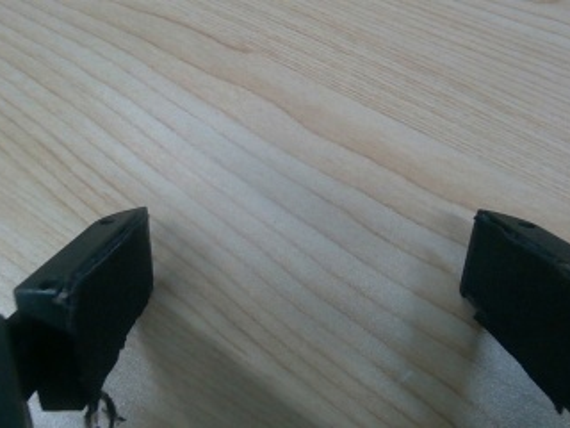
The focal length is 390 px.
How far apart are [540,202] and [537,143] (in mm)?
20

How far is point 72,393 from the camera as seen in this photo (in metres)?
0.063

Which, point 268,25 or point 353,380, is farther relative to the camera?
point 268,25

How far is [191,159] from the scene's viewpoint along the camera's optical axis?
0.386 ft

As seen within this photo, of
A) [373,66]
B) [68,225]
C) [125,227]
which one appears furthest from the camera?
[373,66]

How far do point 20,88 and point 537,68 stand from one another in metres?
0.173

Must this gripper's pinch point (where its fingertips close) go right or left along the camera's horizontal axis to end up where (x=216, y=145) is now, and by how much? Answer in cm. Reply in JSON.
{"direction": "left", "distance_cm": 2.5}

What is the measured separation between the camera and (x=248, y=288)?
0.104 m

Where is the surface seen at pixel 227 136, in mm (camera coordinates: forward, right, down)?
(121, -18, -24)

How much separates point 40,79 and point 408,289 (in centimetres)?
13.7

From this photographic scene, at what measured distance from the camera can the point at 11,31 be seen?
0.137m

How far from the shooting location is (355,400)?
9.5cm

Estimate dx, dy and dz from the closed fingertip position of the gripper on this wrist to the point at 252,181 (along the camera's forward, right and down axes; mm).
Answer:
(2, -14, -18)

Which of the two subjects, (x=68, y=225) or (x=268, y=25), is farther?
(x=268, y=25)

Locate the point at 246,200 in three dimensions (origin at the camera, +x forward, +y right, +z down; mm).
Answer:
(113, -11, -4)

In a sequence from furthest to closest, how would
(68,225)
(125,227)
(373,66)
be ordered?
(373,66) > (68,225) > (125,227)

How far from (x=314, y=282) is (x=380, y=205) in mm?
30

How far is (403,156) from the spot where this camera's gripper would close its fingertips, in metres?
0.042

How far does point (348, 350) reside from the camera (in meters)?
0.099

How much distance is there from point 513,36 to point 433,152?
0.055 meters

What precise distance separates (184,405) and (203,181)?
61 millimetres

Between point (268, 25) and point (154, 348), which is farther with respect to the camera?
point (268, 25)

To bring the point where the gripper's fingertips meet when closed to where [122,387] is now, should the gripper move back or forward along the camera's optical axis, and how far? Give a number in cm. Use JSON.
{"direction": "back", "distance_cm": 2.3}

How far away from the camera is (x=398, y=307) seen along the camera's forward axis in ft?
0.336

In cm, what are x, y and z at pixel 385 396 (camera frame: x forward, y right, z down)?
(9.5, 2.4, 4.5)

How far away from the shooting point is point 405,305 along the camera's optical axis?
0.103 m

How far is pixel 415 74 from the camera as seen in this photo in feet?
0.424
